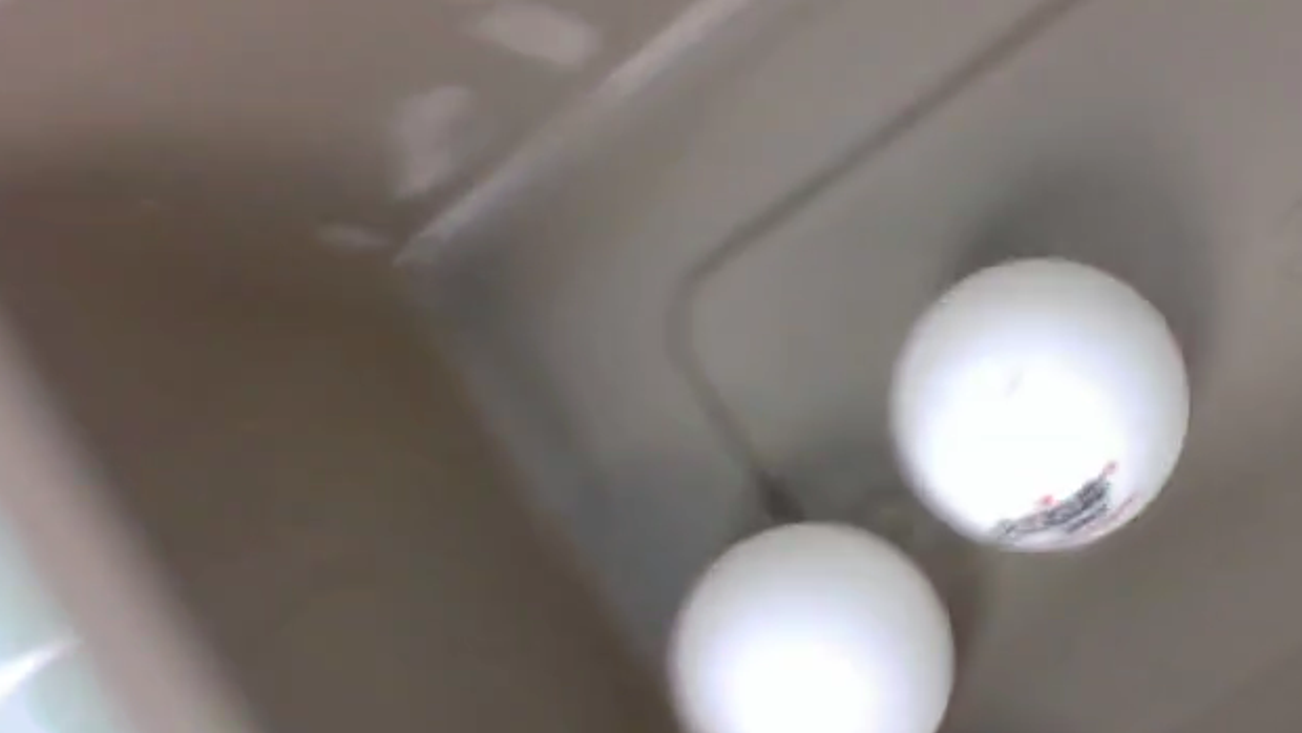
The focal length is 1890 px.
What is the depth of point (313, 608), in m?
0.226
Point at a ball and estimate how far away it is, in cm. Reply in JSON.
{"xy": [1044, 377], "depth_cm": 24.0}
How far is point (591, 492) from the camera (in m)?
0.284
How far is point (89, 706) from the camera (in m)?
0.307
